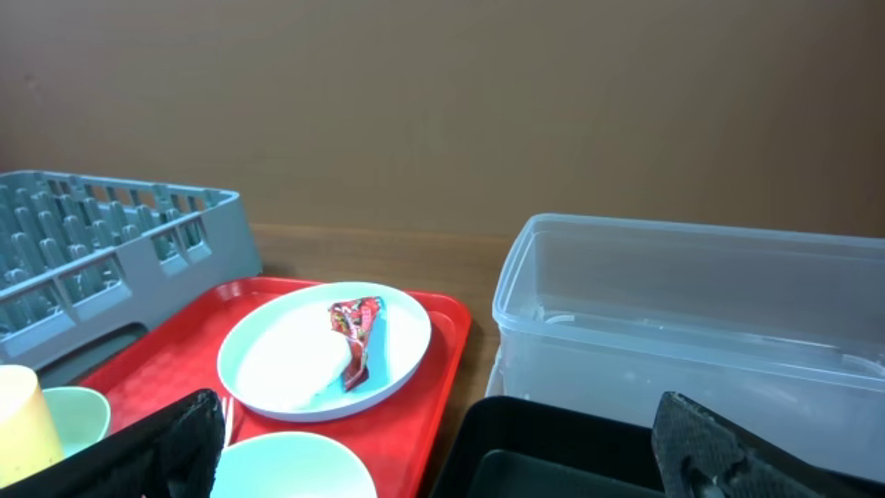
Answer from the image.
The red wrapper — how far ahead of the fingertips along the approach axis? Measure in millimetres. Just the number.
306
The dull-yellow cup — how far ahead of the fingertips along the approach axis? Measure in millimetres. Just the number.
107
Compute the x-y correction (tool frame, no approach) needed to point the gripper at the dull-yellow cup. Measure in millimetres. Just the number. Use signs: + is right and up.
[-226, -125]
